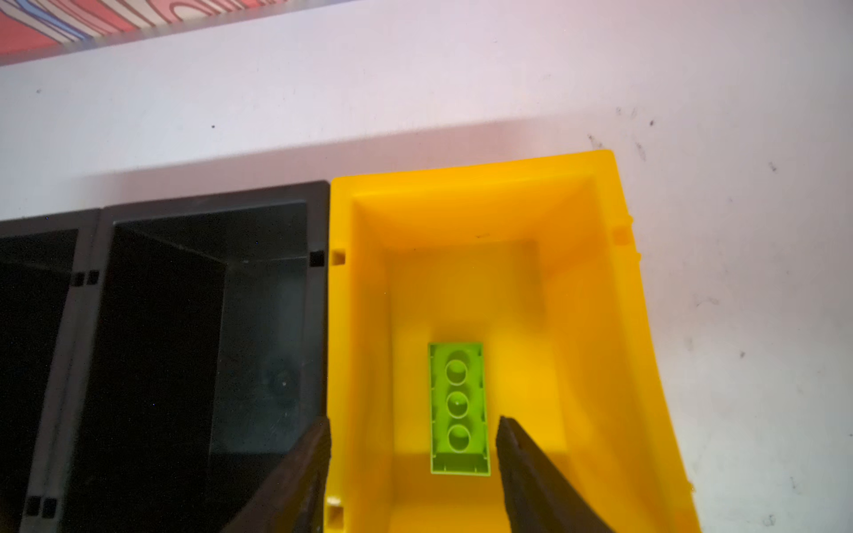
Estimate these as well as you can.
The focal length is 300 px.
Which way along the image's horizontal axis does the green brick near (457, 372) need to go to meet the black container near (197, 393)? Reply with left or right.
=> left
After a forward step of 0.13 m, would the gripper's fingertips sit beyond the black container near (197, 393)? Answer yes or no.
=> yes
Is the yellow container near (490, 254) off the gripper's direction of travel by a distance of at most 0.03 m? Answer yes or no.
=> no
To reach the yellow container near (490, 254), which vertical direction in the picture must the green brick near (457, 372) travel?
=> up
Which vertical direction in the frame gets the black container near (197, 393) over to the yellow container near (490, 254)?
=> up
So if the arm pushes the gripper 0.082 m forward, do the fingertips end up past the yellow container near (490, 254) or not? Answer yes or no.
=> no
